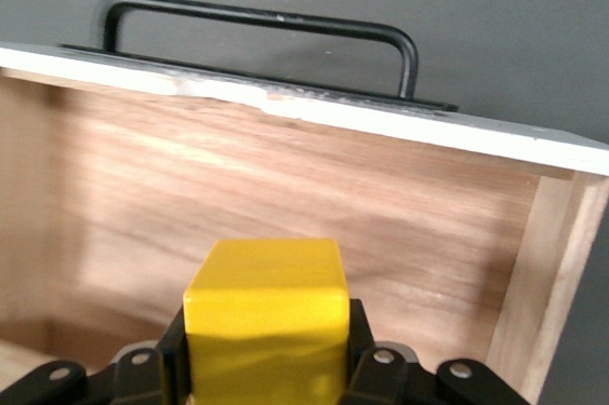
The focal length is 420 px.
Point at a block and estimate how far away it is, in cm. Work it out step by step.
Location: (268, 333)
Edge pixels: (186, 335), (348, 335)
Apparent size = 348 - 186 = 162 px
Real size: about 4.9 cm
Depth = focal length * real size / apparent size = 420 * 4.9 / 162 = 12.7 cm
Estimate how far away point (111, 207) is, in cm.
26.9
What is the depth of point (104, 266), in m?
0.281
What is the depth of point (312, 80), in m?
0.339
